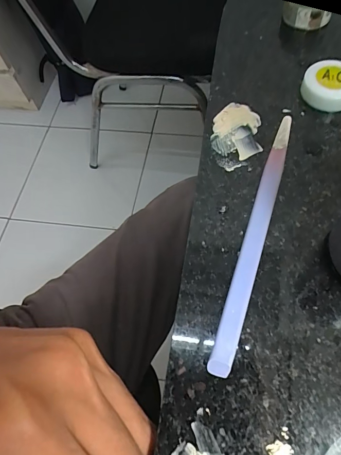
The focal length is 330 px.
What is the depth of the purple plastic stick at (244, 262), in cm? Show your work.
Opposite edges: (291, 116), (216, 376)
Actual span ≈ 13.2 cm
Span in the image = √((291 − 216)² + (376 − 116)²) = 271 px
Distance = focal length × actual span ÷ span in the image = 330 × 13.2 ÷ 271 = 16.1 cm
